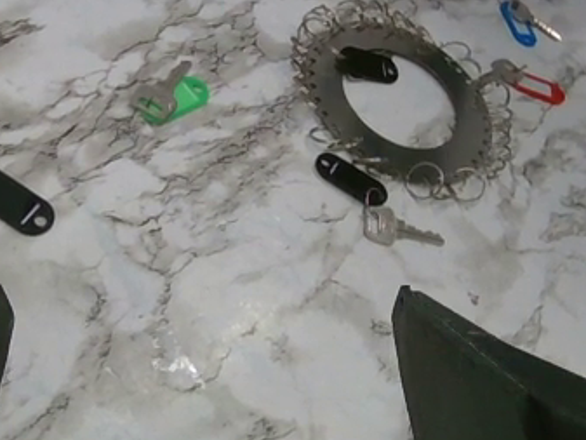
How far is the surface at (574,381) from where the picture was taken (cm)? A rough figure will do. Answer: 10 cm.
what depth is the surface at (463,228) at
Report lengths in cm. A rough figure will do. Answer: 44 cm.
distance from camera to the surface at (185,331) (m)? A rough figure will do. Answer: 0.33 m.
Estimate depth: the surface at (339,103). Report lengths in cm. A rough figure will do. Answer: 45 cm.
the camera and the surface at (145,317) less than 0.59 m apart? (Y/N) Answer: Y.
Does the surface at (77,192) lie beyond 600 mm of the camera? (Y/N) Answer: N.
